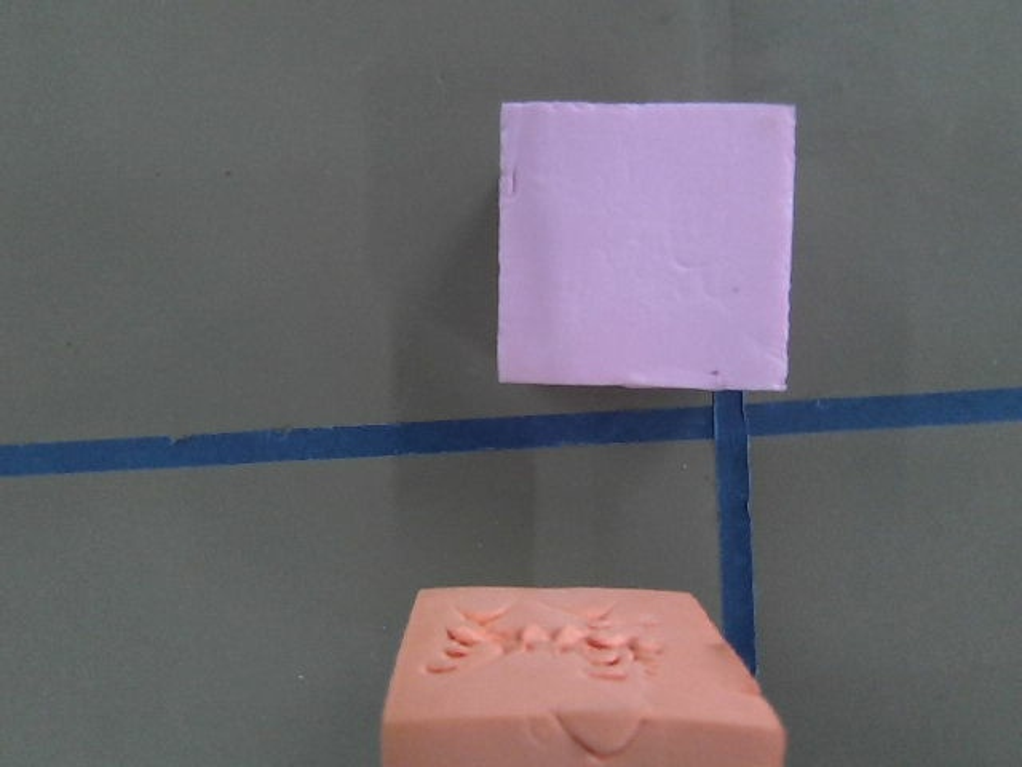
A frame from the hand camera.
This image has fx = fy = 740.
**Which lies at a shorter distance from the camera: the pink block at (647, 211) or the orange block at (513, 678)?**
Of the pink block at (647, 211) and the orange block at (513, 678), the camera is closer to the orange block.

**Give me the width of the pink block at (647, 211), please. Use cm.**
Side to side, the width of the pink block at (647, 211) is about 6.1cm.

